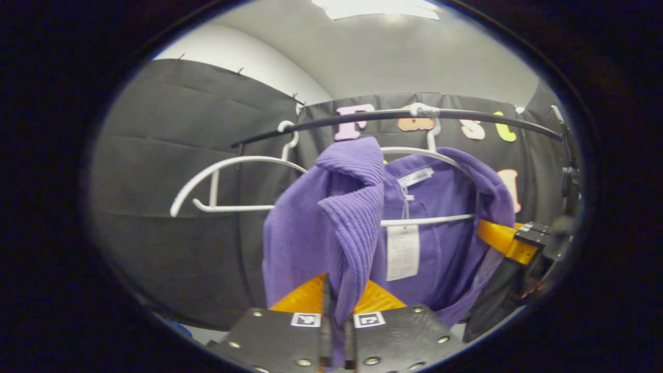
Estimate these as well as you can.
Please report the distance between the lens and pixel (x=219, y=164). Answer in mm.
Roughly 192 mm
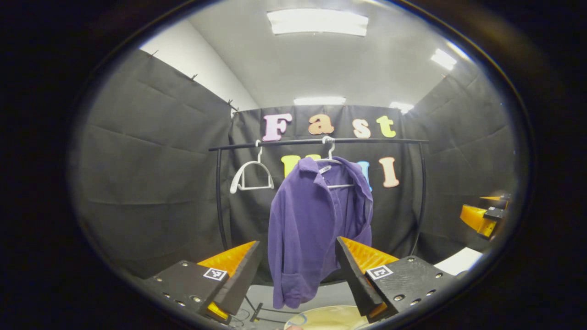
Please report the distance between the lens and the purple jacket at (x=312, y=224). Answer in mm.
Roughly 380 mm
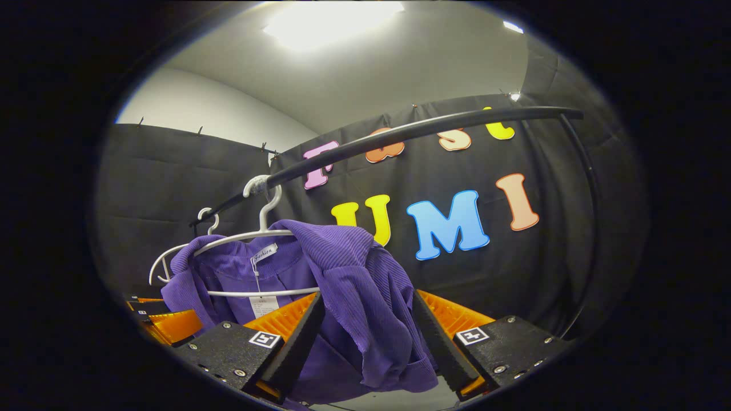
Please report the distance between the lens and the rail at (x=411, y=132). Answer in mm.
Roughly 158 mm
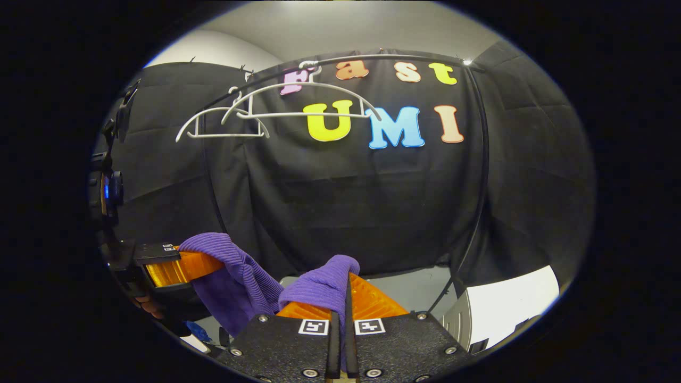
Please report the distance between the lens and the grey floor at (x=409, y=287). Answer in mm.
Roughly 953 mm
